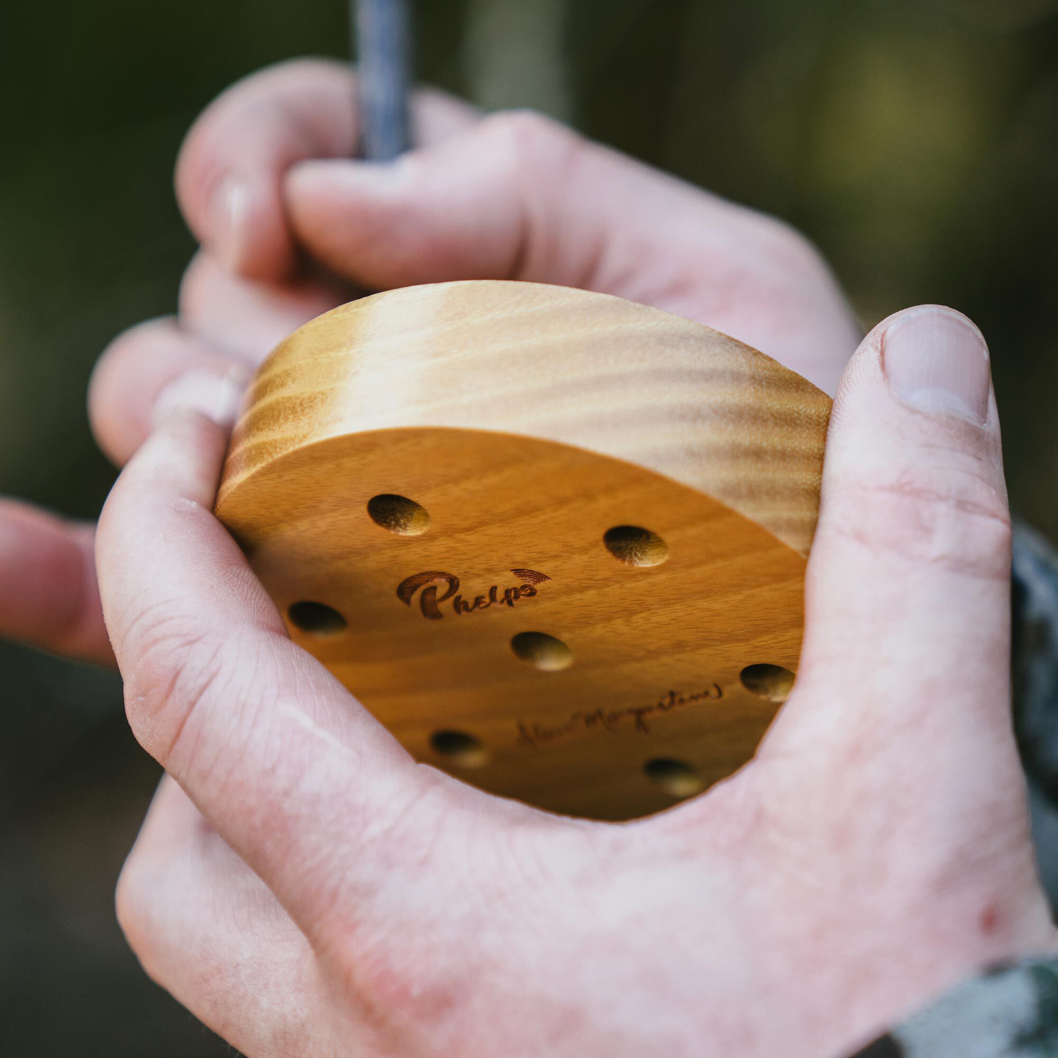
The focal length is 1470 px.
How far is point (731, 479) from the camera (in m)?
0.186
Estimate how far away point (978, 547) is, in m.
0.189
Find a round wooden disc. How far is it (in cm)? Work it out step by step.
Position in the image: (535, 532)
Opposite edges: (252, 392), (793, 659)
Apparent span = sqrt((793 - 252)^2 + (659 - 392)^2) = 603 px
True span: about 8.2 cm
Distance = focal length * true span / apparent span = 1470 * 8.2 / 603 = 20.0 cm
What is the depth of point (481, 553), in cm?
20.2
